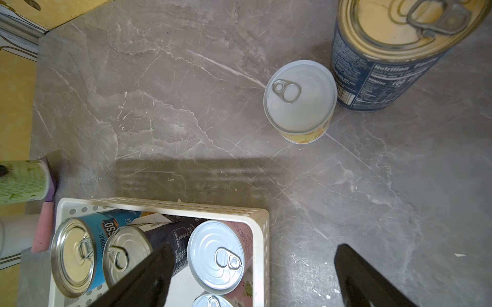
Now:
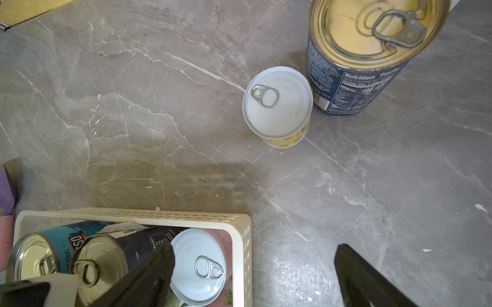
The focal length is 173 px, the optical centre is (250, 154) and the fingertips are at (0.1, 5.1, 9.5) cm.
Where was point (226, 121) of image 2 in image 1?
[245, 117]
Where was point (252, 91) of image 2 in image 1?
[273, 86]
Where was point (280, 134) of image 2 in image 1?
[302, 130]
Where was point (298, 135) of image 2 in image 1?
[320, 131]
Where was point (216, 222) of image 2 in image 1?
[236, 215]
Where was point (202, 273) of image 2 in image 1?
[221, 263]
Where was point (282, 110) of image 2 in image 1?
[304, 105]
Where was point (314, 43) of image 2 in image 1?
[342, 33]
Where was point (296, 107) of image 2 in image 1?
[318, 102]
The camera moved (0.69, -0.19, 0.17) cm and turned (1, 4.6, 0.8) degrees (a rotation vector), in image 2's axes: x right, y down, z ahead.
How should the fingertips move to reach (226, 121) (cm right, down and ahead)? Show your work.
Match in image 1: (245, 117)
Lens distortion: small
Without the rotation = (245, 117) rotated by (-1, -4.6, -0.8) degrees = (231, 120)
Parallax in x = 231 − 226 = 5 px, too small to triangulate
Estimated depth ≈ 26.9 cm
Right of the camera ≈ -3.7 cm
Down from the camera ≈ -4.7 cm
From the fingertips = (right, down, depth) − fingertips = (-3.7, -4.7, 26.9) − (0.1, 5.1, 9.5) = (-3.8, -9.8, 17.4) cm
Between the fingers? no
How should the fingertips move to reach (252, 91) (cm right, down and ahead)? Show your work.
Match in image 1: (273, 86)
Lens distortion: small
Without the rotation = (273, 86) rotated by (-1, -4.6, -0.8) degrees = (258, 90)
Parallax in x = 258 − 252 = 6 px, too small to triangulate
Estimated depth ≈ 19.8 cm
Right of the camera ≈ 0.3 cm
Down from the camera ≈ -6.7 cm
From the fingertips = (right, down, depth) − fingertips = (0.3, -6.7, 19.8) − (0.1, 5.1, 9.5) = (0.2, -11.8, 10.3) cm
Between the fingers? no
